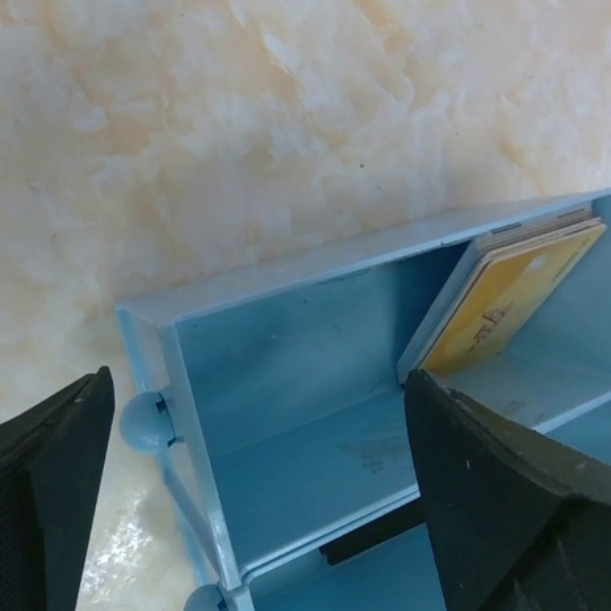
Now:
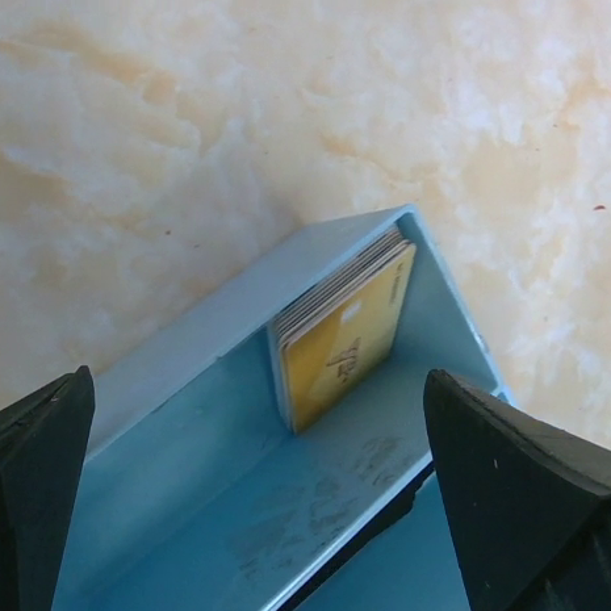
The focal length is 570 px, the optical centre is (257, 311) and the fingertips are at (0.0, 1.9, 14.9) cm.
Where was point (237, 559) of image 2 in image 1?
[357, 459]
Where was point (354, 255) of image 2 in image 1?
[553, 213]
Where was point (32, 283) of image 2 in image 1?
[242, 158]
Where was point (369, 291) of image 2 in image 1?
[556, 250]
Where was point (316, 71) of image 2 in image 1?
[516, 83]
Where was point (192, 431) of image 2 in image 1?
[320, 349]
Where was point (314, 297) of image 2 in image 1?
[517, 234]
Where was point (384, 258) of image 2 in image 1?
[577, 226]
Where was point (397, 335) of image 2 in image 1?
[532, 319]
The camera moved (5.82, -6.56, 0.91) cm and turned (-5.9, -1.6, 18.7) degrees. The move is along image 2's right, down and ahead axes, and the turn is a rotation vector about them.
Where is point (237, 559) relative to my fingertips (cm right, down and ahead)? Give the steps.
In image 1: (357, 459)
Lens distortion: small
Corrected for the turn = (357, 459) rotated by (5.9, 1.6, -18.7) degrees = (404, 358)
Parallax in y = 358 - 559 = -201 px
Pixels from centre = 358 - 311 = 47 px
Depth = (focal length * move down - pixels from centre * move ahead) / parallax = (570 * (-6.56) - 47 * 0.91) / (-201) = (-3739.2 - 42.77) / (-201) = -3781.97 / (-201) = 18.8 cm
Right of the camera = (x - centre x) * depth / focal length = (237 - 257) * 18.8 / 570 = -0.7 cm
Down from the camera = (y - centre y) * depth / focal length = (559 - 311) * 18.8 / 570 = 8.2 cm
From the fingertips = (right, down, depth) - fingertips = (-0.7, 8.2, 18.8) - (0.0, 1.9, 14.9) = (-0.7, 6.3, 3.9) cm
Is that point where the fingertips would close? no
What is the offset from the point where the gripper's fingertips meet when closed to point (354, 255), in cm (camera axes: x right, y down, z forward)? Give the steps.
In image 1: (553, 213)
Lens distortion: small
Corrected for the turn = (553, 213) rotated by (5.9, 1.6, -18.7) degrees = (524, 53)
Parallax in y = 53 - 255 = -202 px
Pixels from centre = 53 - 311 = -258 px
Depth = (focal length * move down - pixels from centre * move ahead) / parallax = (570 * (-6.56) - (-258) * 0.91) / (-202) = (-3739.2 - (-234.78)) / (-202) = -3504.42 / (-202) = 17.3 cm
Right of the camera = (x - centre x) * depth / focal length = (354 - 257) * 17.3 / 570 = 2.9 cm
Down from the camera = (y - centre y) * depth / focal length = (255 - 311) * 17.3 / 570 = -1.7 cm
From the fingertips = (right, down, depth) - fingertips = (2.9, -1.7, 17.3) - (0.0, 1.9, 14.9) = (2.9, -3.6, 2.4) cm
Is that point where the fingertips would close? no
